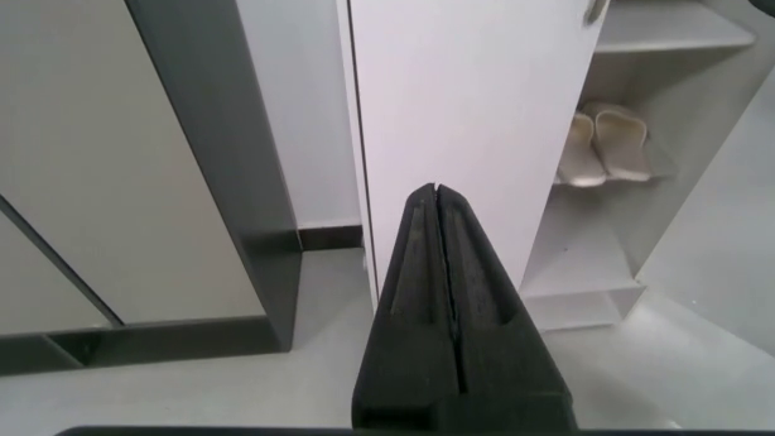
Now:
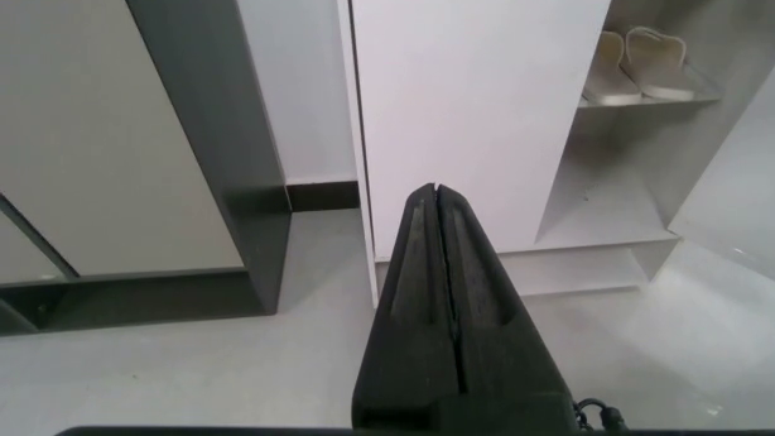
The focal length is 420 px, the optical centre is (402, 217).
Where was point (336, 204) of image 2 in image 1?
[342, 243]
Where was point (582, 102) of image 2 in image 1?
[557, 179]
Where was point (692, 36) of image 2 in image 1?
[654, 115]
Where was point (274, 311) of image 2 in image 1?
[289, 347]
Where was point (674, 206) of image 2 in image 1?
[640, 259]
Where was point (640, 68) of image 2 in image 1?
[607, 149]
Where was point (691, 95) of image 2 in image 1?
[647, 176]
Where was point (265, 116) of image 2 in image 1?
[281, 175]
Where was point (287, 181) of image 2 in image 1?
[298, 225]
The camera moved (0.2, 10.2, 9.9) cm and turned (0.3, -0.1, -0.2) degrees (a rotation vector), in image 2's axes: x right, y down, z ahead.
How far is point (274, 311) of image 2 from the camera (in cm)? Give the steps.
Match in image 1: (289, 347)
Lens distortion: small
With the camera's turn undone = (289, 347) rotated by (-0.3, 0.1, 0.2) degrees = (289, 349)
Shift in y = 349 − 311 = 38 px
Pixels from centre = 349 − 217 = 132 px
Depth = (focal length × move down − pixels from centre × move ahead) / shift = (420 × 10.2 − 132 × 9.9) / 38 = (4284 − 1306.8) / 38 = 2977.2 / 38 = 78.3 cm
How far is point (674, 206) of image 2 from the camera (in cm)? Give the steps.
Match in image 1: (640, 259)
Lens distortion: small
With the camera's turn undone = (640, 259) rotated by (-0.3, 0.1, 0.2) degrees = (641, 262)
Shift in y = 262 − 206 = 56 px
Pixels from centre = 262 − 217 = 45 px
Depth = (focal length × move down − pixels from centre × move ahead) / shift = (420 × 10.2 − 45 × 9.9) / 56 = (4284 − 445.5) / 56 = 3838.5 / 56 = 68.5 cm
